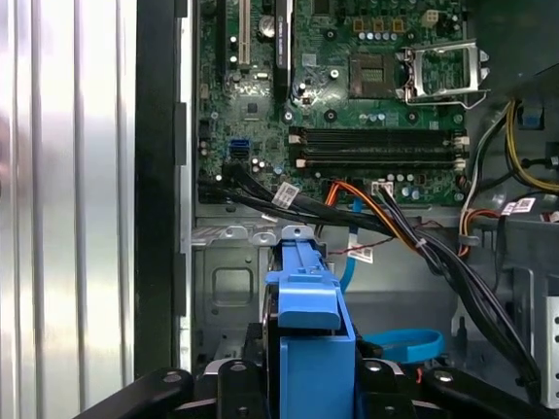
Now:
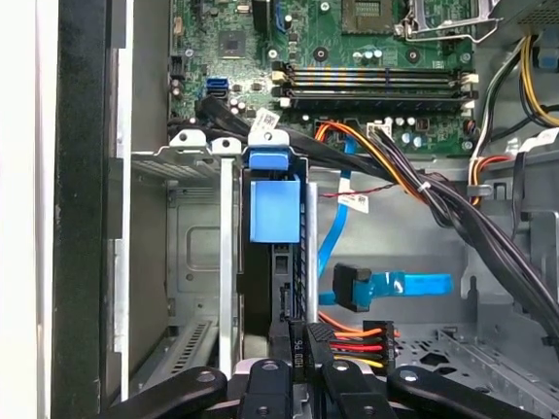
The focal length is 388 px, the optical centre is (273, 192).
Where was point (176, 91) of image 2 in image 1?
[204, 152]
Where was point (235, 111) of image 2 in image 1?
[256, 169]
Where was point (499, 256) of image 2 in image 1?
[480, 309]
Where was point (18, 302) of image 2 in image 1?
[64, 333]
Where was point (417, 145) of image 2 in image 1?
[415, 197]
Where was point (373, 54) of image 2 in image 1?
[377, 117]
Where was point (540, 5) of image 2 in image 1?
[521, 85]
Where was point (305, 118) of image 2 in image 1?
[317, 175]
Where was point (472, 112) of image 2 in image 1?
[464, 169]
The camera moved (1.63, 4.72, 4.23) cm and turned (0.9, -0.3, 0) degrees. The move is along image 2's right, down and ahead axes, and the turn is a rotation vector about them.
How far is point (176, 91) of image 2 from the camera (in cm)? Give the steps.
In image 1: (204, 152)
Lens distortion: small
Without the rotation = (204, 152) rotated by (-0.9, 0.3, 0) degrees = (206, 158)
Parallax in y = 158 - 91 = 67 px
Pixels from centre = 158 - 192 = -34 px
Depth = (focal length · move down - pixels from centre · move ahead) / parallax = (388 · 4.72 - (-34) · 4.23) / 67 = (1831.36 - (-143.82)) / 67 = 1975.18 / 67 = 29.5 cm
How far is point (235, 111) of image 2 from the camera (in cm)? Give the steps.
In image 1: (256, 169)
Lens distortion: small
Without the rotation = (256, 169) rotated by (-0.9, 0.3, 0) degrees = (258, 175)
Parallax in y = 175 - 111 = 64 px
Pixels from centre = 175 - 192 = -17 px
Depth = (focal length · move down - pixels from centre · move ahead) / parallax = (388 · 4.72 - (-17) · 4.23) / 64 = (1831.36 - (-71.91)) / 64 = 1903.27 / 64 = 29.7 cm
